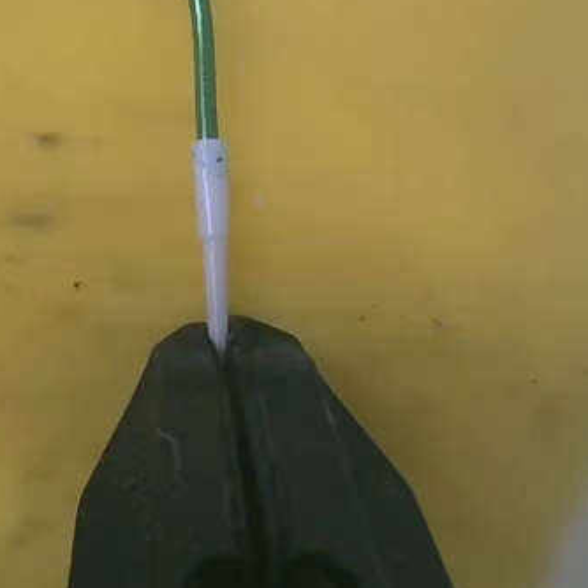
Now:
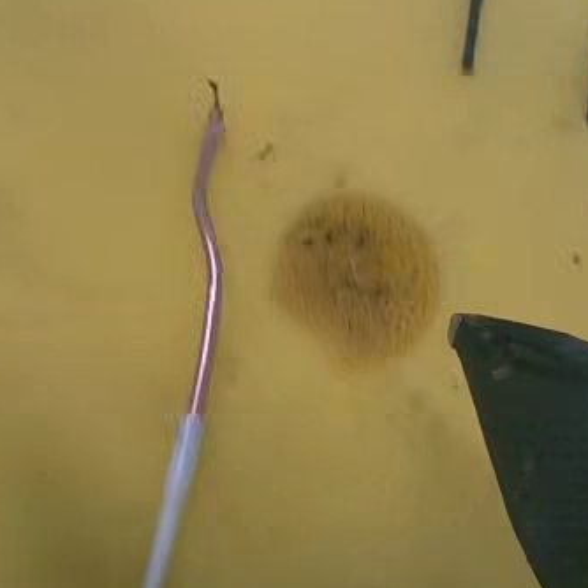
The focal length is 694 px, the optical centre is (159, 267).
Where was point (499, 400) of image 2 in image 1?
on the gripper
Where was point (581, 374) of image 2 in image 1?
on the gripper
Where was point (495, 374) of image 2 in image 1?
on the gripper
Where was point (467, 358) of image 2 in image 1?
on the gripper
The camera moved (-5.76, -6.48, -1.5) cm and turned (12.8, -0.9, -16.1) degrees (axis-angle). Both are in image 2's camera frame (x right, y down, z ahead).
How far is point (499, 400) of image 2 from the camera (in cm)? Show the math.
Match in image 1: it moves with the camera, so can't triangulate
Depth ~ 9.0 cm
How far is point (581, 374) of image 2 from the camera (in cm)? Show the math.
Match in image 1: it moves with the camera, so can't triangulate
Depth ~ 7.3 cm
